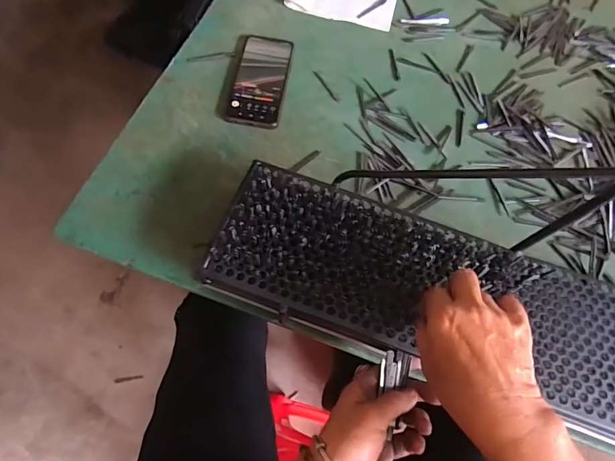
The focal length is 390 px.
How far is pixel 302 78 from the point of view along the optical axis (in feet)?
1.873

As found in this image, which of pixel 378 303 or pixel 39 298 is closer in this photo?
pixel 378 303

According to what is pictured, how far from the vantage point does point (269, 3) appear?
25.35 inches

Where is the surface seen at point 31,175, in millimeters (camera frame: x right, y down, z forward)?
(-895, -180, 1255)

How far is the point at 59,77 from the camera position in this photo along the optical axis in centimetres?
134.5

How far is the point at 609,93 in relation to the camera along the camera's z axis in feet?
1.981

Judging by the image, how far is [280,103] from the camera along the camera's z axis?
0.548 metres

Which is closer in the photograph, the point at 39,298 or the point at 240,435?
the point at 240,435

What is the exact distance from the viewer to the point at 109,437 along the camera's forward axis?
90.4 centimetres

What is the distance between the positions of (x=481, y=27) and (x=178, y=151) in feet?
1.766

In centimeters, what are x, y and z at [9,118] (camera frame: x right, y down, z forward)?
(-97.1, -36.4, 126.0)

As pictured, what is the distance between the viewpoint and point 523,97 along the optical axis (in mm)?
582

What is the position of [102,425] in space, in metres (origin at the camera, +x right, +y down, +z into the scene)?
(-0.478, 0.457, 0.904)

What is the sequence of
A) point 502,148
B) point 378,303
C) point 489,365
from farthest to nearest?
point 502,148 > point 378,303 > point 489,365

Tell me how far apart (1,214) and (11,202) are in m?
0.049

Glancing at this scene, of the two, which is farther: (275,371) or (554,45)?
(275,371)

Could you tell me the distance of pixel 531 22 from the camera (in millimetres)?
653

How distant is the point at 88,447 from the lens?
2.882 ft

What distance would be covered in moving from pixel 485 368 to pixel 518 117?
0.439 meters

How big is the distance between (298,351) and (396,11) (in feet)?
2.514

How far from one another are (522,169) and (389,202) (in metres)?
0.200

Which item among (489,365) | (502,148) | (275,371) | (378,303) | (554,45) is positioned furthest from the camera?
(275,371)

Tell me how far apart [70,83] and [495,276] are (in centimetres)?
152.2
